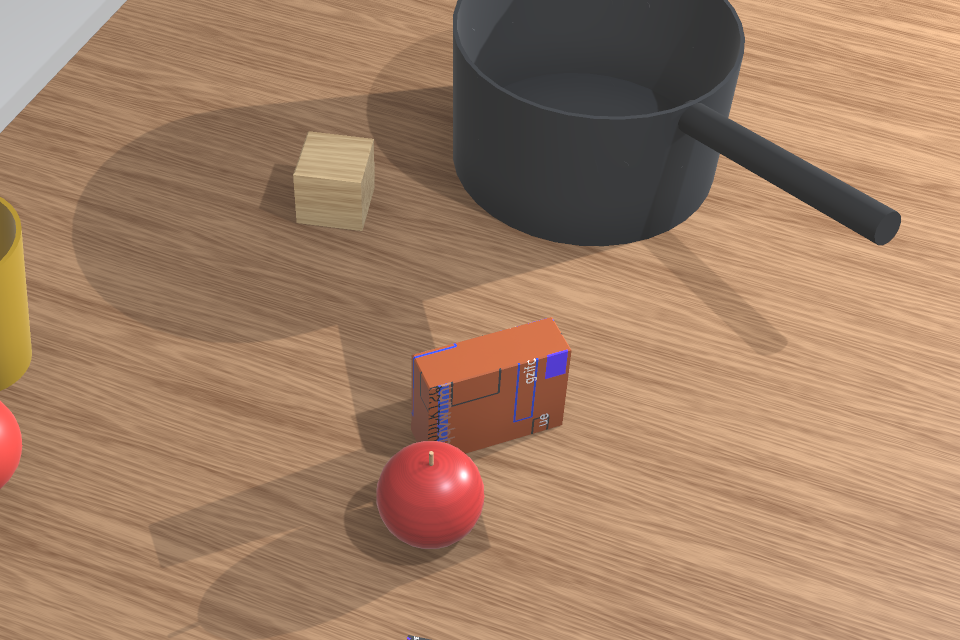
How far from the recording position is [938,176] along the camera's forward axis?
109.0 centimetres

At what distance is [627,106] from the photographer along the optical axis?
1.127 metres

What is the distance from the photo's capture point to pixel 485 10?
1068mm

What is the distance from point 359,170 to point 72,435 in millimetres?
261

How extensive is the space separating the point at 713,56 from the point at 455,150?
0.199 meters

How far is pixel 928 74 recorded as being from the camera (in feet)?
3.857

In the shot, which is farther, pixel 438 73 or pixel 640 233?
pixel 438 73

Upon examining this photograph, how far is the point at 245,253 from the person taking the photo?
3.305ft

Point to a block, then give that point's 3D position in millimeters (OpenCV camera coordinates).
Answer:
(334, 181), at (-98, -93, 995)

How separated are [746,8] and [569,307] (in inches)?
15.20

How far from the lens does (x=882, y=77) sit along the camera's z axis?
46.08 inches

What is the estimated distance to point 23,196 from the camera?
1.038 metres

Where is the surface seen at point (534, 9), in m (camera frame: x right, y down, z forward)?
(0.041, -0.232, 1.102)

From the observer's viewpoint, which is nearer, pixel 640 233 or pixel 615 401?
pixel 615 401

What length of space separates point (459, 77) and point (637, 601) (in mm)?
380

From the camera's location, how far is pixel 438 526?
2.666 ft

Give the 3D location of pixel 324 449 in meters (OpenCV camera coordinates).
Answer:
(-0.094, 0.079, 0.894)

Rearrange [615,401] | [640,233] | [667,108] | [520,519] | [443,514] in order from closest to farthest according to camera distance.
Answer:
[443,514]
[520,519]
[615,401]
[640,233]
[667,108]
